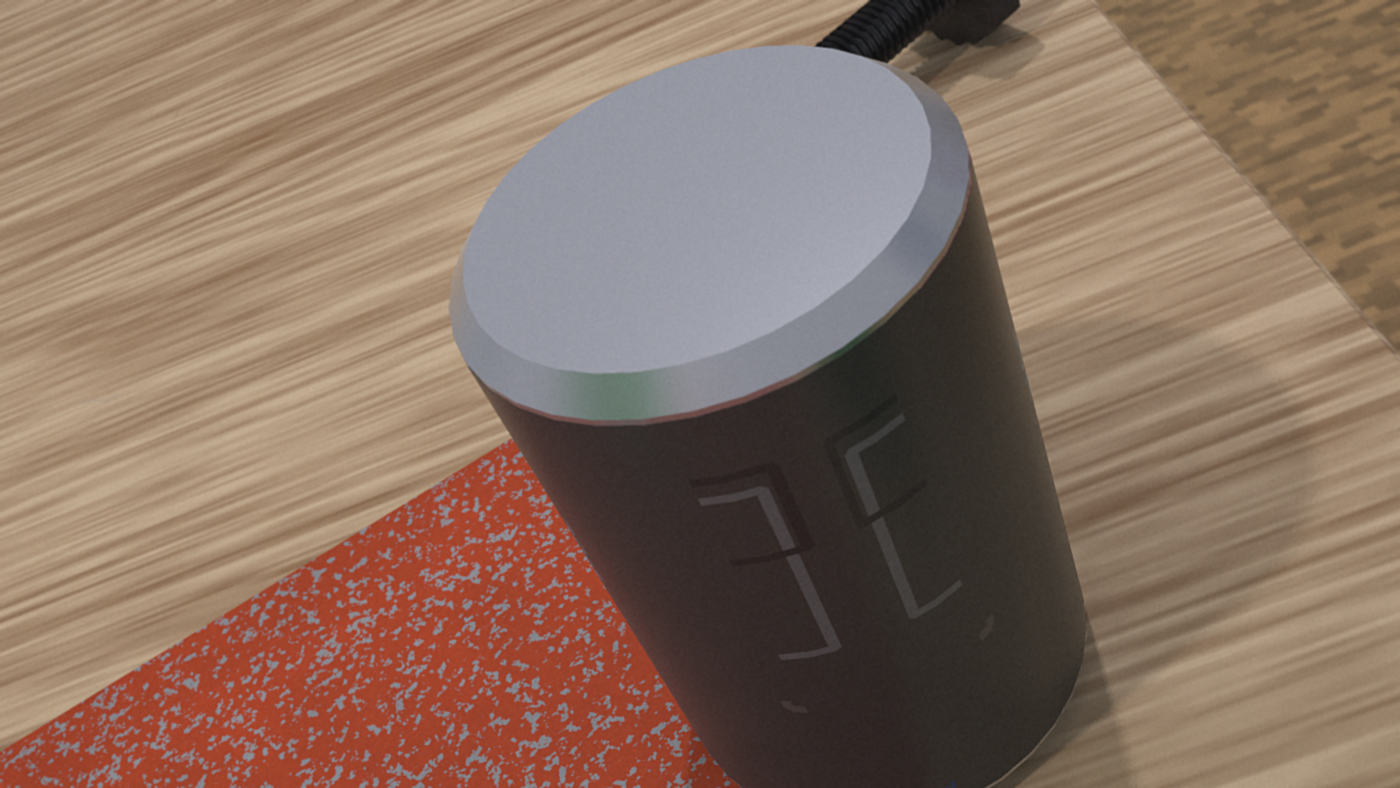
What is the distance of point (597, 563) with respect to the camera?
214mm

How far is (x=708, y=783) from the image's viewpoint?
26.3 centimetres

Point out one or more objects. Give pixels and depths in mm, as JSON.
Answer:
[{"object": "bolt", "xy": [911, 18], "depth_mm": 374}]

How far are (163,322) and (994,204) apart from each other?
24.4 cm

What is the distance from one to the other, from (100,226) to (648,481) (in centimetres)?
36.5

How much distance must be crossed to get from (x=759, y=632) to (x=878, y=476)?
3.2cm

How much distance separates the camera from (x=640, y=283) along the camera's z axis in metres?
0.19

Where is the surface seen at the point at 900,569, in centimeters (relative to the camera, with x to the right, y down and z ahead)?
(2.7, 2.4, 19.9)

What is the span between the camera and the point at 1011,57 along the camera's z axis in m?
0.38

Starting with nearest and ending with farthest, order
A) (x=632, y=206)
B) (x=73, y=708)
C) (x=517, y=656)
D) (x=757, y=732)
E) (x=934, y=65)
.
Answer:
(x=632, y=206)
(x=757, y=732)
(x=517, y=656)
(x=73, y=708)
(x=934, y=65)

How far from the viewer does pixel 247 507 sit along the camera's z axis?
1.181 feet

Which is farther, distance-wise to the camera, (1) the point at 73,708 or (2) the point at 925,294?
(1) the point at 73,708

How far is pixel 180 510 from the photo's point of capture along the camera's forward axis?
14.49 inches

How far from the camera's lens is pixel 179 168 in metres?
0.50

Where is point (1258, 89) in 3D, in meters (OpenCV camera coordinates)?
(0.503, -0.274, 1.323)

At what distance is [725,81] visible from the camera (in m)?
0.21

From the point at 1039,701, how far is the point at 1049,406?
79 mm

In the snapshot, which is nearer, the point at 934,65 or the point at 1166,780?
the point at 1166,780
